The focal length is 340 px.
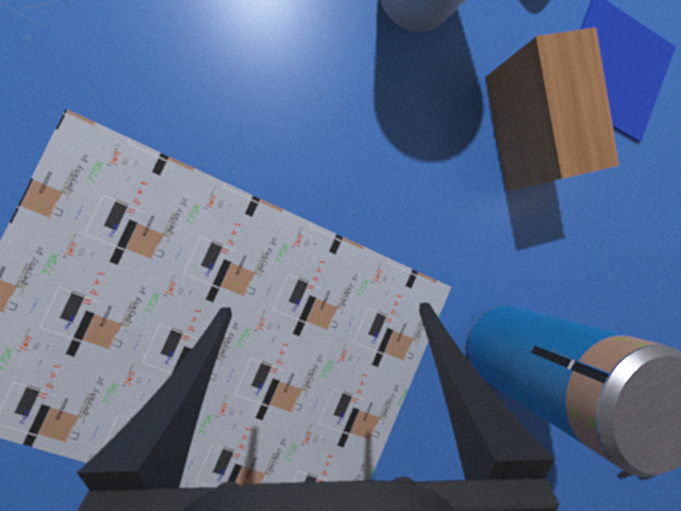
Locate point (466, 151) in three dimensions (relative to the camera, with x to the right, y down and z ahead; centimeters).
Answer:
(10.1, -8.3, 27.6)

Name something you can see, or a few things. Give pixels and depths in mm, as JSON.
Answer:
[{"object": "tile", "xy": [629, 65], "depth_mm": 299}, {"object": "can", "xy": [586, 384], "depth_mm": 174}, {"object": "block", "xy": [552, 110], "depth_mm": 226}]

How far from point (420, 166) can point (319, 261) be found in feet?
0.355

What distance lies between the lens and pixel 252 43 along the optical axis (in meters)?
0.243

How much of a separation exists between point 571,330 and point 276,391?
19.9 cm

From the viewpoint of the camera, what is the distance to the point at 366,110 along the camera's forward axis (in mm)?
260

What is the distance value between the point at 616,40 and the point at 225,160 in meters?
0.343

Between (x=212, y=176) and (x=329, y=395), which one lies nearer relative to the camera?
(x=212, y=176)

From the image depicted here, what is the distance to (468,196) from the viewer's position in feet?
0.911

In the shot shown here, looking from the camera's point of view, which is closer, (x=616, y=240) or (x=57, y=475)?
(x=57, y=475)

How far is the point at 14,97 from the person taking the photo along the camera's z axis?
217 millimetres

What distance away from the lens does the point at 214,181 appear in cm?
24.1

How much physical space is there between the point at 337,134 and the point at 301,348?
16.1 centimetres

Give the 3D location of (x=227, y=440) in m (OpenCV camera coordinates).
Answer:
(-0.081, 0.133, 0.248)

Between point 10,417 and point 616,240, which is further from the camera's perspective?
point 616,240

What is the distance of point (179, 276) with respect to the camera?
23.8cm

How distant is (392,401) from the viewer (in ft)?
0.887

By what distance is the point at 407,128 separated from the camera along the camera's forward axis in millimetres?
266
